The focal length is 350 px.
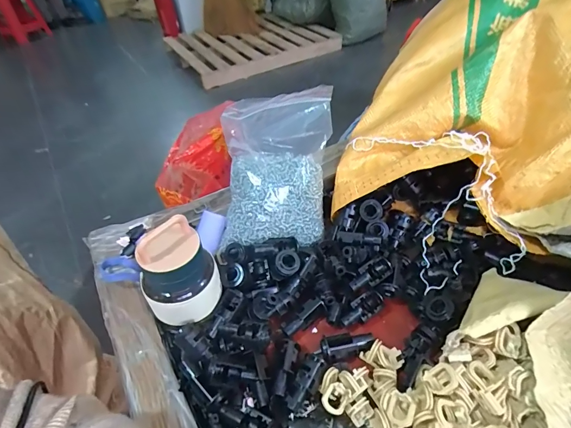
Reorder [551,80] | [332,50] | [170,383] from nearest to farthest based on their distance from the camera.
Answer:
1. [170,383]
2. [551,80]
3. [332,50]

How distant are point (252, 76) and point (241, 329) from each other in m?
2.65

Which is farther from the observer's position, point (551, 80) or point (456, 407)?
point (551, 80)

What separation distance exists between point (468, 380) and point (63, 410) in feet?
1.02

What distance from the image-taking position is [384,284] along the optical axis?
0.38m

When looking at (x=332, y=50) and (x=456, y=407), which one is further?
(x=332, y=50)

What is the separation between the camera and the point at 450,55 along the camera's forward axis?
454 mm

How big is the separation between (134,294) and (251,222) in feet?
0.53

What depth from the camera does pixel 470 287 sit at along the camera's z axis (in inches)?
14.83

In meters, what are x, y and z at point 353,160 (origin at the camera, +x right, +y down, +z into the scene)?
(0.090, -0.070, 0.456)

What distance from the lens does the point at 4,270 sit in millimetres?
707

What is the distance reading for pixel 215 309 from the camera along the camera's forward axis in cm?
37.4

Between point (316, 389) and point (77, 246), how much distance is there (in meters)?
1.62

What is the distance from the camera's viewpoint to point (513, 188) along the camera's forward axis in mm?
376

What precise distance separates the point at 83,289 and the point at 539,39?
1.44m

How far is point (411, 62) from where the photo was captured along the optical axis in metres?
0.46

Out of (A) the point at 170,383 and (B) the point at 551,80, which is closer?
(A) the point at 170,383

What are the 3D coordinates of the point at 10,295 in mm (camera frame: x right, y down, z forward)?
(-539, 159, 679)

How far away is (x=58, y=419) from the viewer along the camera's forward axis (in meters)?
0.23

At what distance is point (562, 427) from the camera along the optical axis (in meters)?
0.26

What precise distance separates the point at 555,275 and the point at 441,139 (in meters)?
0.18

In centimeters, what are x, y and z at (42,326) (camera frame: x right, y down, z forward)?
(-49.8, 22.9, 71.1)

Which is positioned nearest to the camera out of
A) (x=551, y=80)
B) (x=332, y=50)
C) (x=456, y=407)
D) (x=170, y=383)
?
(x=456, y=407)
